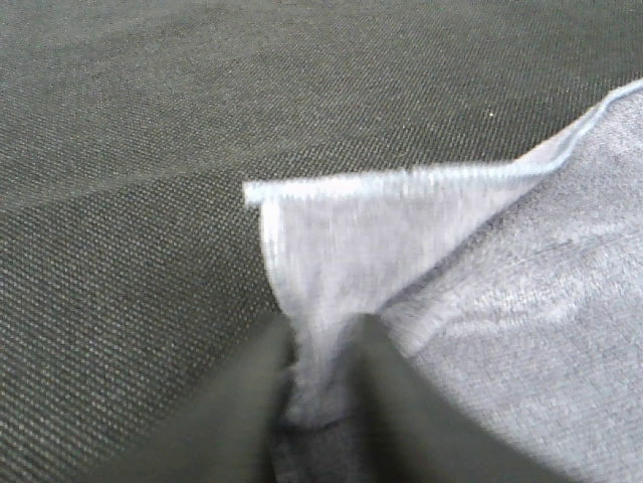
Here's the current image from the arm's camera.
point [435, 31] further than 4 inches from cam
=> Yes.
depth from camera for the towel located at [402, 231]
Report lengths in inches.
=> 5.6 inches.
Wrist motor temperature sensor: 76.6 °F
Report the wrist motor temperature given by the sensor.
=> The wrist motor temperature is 76.6 °F.
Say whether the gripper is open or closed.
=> The gripper looks closed, or nearly so, with its blurry tips pinching together.
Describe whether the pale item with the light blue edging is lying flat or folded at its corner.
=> Folded at its corner
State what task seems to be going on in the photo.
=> The gripper seems to be grasping a cloth by its corner area to fold or move it.
